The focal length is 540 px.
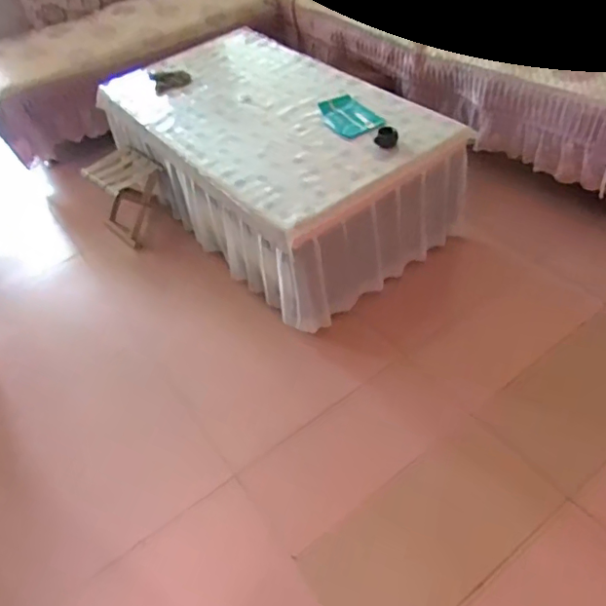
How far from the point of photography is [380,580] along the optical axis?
56.04 inches

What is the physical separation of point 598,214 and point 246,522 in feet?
5.105

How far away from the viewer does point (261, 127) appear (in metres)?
1.942

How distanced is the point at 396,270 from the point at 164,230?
2.820 ft

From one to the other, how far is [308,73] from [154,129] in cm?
60.9

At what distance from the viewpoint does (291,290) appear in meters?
1.568

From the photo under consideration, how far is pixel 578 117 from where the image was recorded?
1.656 meters

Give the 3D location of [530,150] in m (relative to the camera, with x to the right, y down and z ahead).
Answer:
(0.791, -0.530, 1.889)

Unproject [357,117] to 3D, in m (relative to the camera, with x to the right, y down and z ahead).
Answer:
(0.173, -0.593, 1.735)

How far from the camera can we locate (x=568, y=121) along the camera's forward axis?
1693 mm

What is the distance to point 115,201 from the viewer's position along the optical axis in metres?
1.988

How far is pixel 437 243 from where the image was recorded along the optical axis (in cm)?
184.2

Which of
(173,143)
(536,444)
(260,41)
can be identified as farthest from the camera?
(260,41)

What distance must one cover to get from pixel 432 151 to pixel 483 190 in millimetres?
634

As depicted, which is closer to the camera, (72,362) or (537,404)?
(537,404)

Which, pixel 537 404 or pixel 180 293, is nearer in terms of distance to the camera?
pixel 537 404

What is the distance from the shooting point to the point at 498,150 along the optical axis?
1.990 metres

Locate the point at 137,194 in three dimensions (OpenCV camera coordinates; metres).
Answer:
(-0.604, -0.398, 1.988)

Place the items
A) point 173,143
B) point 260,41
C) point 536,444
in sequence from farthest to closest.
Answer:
point 260,41 > point 173,143 > point 536,444

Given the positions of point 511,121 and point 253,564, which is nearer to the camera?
point 253,564

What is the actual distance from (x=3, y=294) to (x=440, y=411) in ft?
5.123

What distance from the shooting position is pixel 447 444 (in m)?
1.628

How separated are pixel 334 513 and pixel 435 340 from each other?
0.732 m
